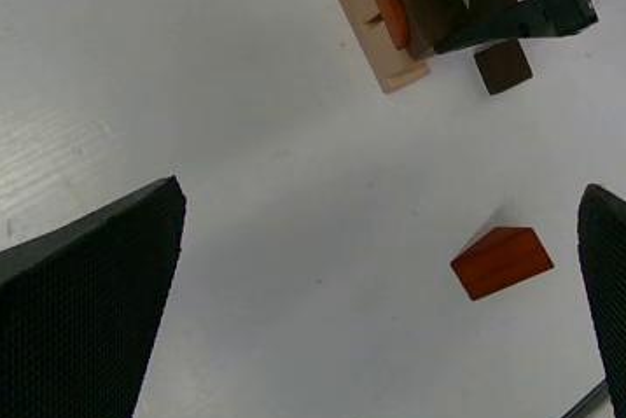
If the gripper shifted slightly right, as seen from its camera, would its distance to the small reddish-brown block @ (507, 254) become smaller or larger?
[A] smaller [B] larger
[A] smaller
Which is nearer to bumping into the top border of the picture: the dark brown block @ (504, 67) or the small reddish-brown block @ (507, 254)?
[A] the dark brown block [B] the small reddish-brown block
[A] the dark brown block
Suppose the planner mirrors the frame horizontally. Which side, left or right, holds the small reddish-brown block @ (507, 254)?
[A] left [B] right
[A] left
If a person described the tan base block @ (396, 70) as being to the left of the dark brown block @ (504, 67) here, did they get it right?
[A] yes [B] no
[A] yes
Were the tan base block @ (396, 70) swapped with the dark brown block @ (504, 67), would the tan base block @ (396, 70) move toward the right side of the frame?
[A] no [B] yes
[B] yes
